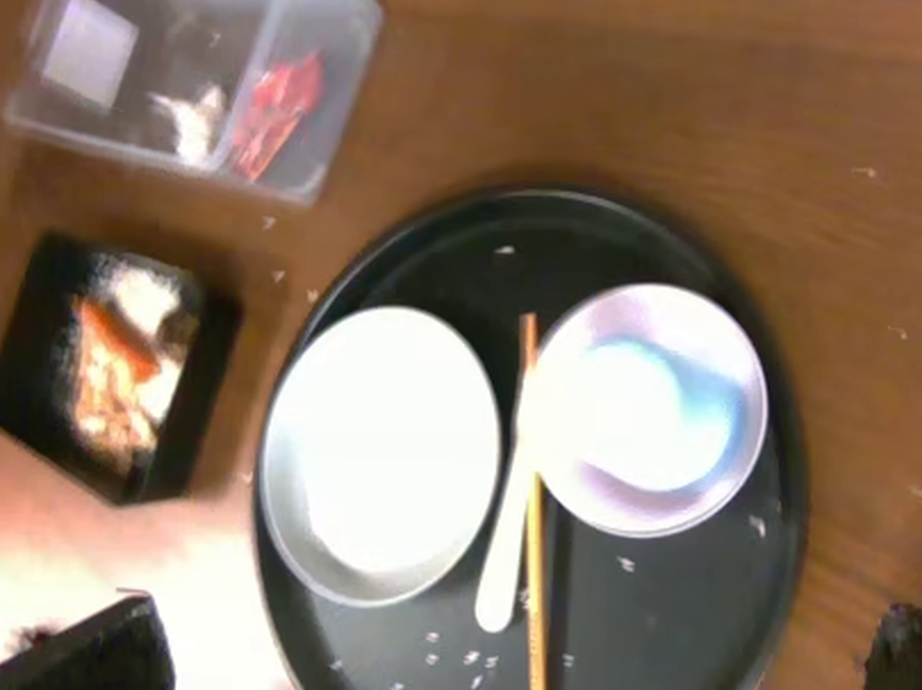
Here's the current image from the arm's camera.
Ignoring sideways offset, the shallow black tray at pixel 663,625 is ahead of the fingertips along the tool axis by 21.8 centimetres.
